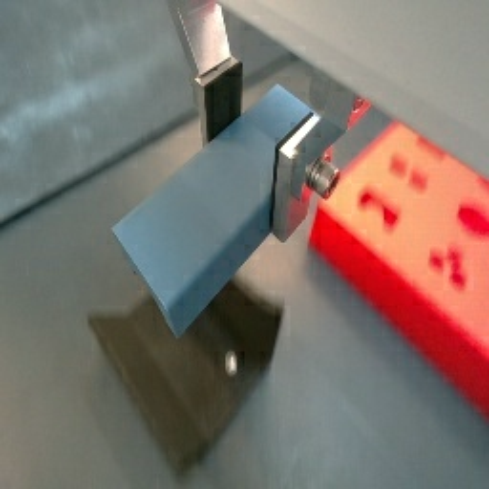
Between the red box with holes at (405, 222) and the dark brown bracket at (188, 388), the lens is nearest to the dark brown bracket.
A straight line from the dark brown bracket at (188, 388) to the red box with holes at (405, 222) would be 244 millimeters long.
